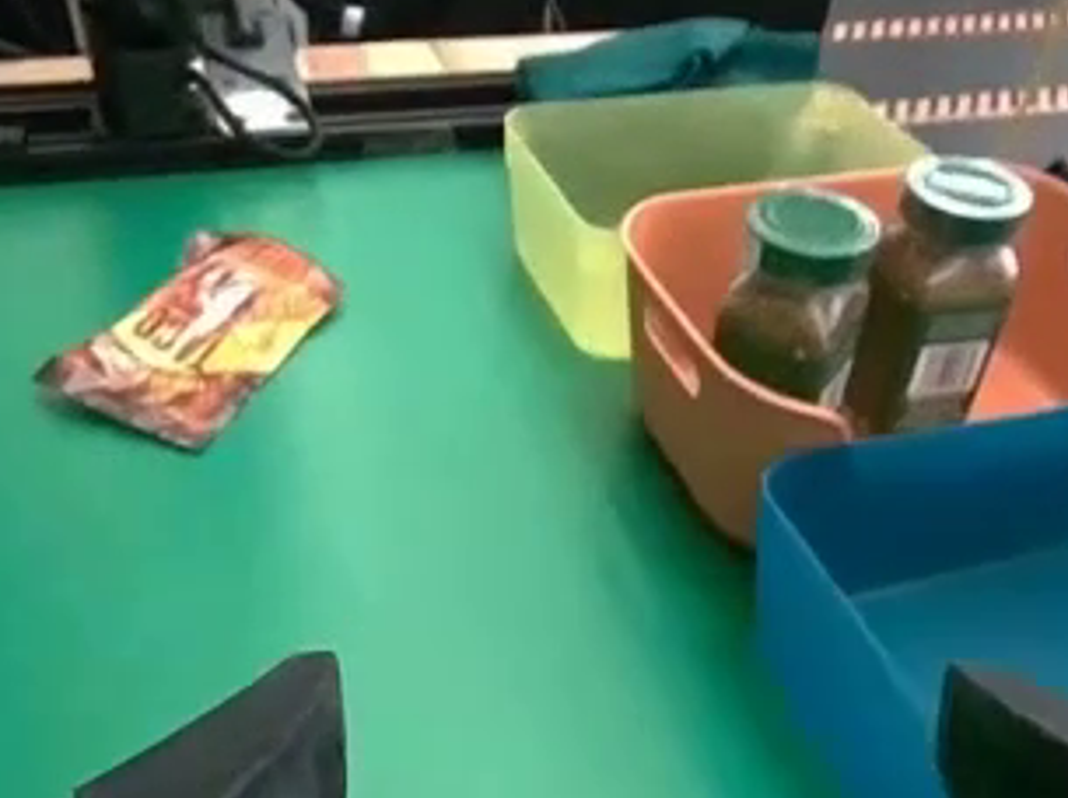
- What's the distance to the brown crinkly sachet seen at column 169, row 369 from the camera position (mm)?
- 453 millimeters
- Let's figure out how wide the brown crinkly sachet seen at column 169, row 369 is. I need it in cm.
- 6.0 centimeters
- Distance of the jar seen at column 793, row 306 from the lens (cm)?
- 37.5 centimeters
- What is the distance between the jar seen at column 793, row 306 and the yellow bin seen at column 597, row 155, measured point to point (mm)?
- 220 millimeters
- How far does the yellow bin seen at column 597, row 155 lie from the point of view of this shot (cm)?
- 55.8 centimeters
